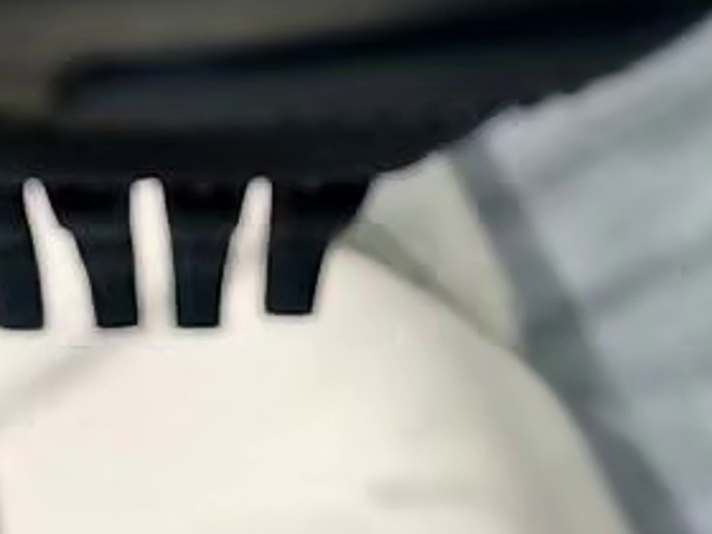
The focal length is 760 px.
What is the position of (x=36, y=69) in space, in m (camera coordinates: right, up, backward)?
(-0.022, 0.014, -0.052)

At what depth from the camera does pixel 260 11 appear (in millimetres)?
51

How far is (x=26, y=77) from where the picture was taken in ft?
0.174

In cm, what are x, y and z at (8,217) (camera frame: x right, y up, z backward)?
(-4.6, 0.7, -9.6)

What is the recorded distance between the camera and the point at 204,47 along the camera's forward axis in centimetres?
5.3

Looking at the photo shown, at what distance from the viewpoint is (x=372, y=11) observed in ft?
0.175

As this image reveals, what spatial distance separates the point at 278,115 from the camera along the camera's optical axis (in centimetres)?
6.3

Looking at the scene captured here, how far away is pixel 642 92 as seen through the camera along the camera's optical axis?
757 millimetres

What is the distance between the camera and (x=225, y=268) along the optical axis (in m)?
0.121

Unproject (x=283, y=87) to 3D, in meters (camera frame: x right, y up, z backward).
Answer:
(-0.006, 0.013, -0.058)

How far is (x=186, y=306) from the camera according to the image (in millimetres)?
127

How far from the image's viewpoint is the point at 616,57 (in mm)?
65
